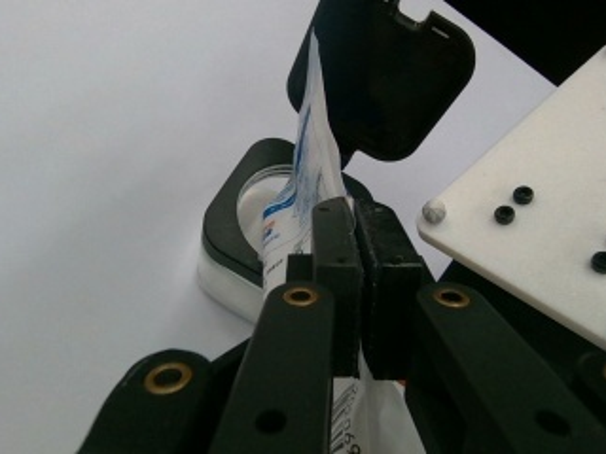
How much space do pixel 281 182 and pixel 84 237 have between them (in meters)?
0.13

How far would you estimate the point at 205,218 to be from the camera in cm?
18.5

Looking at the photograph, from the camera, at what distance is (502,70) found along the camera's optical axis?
1.443 ft

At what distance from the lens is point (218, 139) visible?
30.2cm

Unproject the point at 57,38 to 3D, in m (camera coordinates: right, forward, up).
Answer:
(-0.181, 0.302, 0.139)

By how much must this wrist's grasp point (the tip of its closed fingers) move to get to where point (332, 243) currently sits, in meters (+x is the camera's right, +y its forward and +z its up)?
(-0.005, -0.023, 0.003)

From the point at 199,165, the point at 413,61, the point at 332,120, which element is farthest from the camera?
the point at 199,165

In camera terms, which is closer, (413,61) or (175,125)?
(413,61)

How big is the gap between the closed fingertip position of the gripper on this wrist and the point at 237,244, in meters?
0.08

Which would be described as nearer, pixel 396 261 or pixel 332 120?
pixel 396 261

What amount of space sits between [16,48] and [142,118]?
0.10m

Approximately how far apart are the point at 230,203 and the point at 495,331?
0.474 feet

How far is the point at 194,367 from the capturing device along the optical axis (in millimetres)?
61

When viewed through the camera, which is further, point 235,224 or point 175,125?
point 175,125

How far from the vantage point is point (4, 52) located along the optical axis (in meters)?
0.28

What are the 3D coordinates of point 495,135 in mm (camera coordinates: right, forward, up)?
(185, 391, 88)

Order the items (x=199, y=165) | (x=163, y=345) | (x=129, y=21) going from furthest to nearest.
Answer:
(x=129, y=21) > (x=199, y=165) > (x=163, y=345)

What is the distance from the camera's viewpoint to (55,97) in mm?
280

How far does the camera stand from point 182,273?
0.828 feet

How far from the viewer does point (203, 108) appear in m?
0.31

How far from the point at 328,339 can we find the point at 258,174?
0.484 ft

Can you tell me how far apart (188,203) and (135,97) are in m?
0.09

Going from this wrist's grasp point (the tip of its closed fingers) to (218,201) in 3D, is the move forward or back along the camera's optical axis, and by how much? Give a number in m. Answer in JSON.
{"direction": "forward", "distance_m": 0.078}

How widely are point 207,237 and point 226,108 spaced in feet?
0.54

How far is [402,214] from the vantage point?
1.042 ft

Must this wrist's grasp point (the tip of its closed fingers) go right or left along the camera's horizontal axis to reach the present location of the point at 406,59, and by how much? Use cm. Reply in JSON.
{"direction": "right", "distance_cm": 3.3}

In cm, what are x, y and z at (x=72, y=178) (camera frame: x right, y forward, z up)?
(-14.5, 25.8, 3.1)
